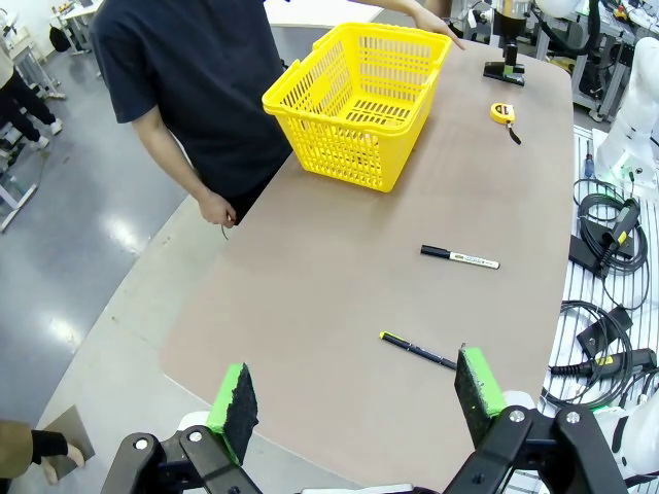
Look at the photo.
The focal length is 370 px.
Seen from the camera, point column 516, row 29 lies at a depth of 0.68 m.
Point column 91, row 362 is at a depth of 1.51 m.
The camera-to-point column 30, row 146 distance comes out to 2.75 m.
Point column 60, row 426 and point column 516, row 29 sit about 2.32 m from each other.
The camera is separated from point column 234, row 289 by 0.62 m.
